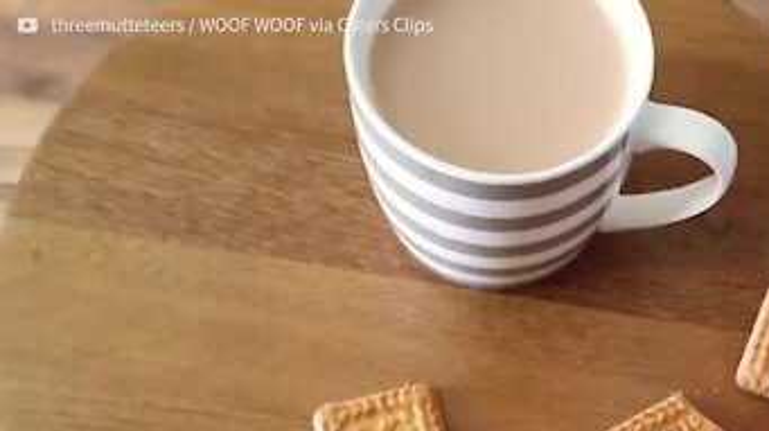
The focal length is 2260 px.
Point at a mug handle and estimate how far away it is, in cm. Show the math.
Pixel: (684, 141)
Endpoints: (619, 231), (711, 118)
Apparent size = √((711 − 619)² + (231 − 118)²) = 146 px
Real size ≈ 4.8 cm
Depth = focal length × real size / apparent size = 2260 × 4.8 / 146 = 74.3 cm
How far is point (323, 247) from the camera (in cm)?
77.8
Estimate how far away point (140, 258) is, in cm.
77.1
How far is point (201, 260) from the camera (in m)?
0.773
